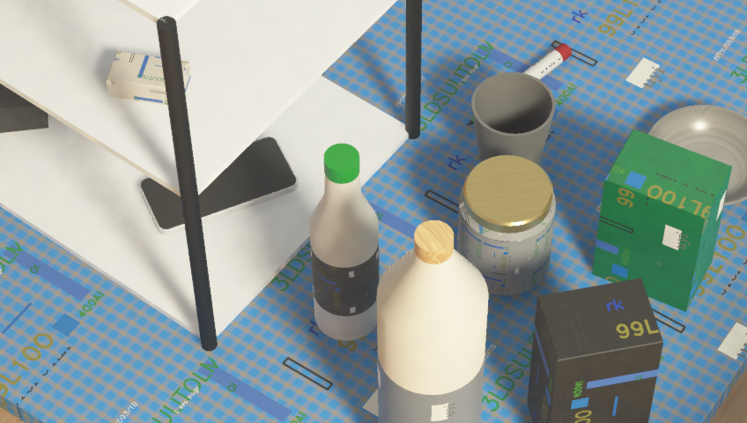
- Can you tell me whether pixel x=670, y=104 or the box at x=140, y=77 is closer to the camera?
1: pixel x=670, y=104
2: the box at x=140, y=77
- 2
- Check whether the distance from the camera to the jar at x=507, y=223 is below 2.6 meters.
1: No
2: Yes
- 2
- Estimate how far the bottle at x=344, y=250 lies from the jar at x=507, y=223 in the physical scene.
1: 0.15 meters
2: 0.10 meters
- 1
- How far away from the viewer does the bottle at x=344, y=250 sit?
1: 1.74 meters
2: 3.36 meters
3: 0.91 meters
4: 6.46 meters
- 1
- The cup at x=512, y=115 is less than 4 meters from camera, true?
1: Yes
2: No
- 1
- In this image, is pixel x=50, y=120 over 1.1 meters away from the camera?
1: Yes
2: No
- 1
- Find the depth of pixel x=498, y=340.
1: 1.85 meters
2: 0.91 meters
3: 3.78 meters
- 1
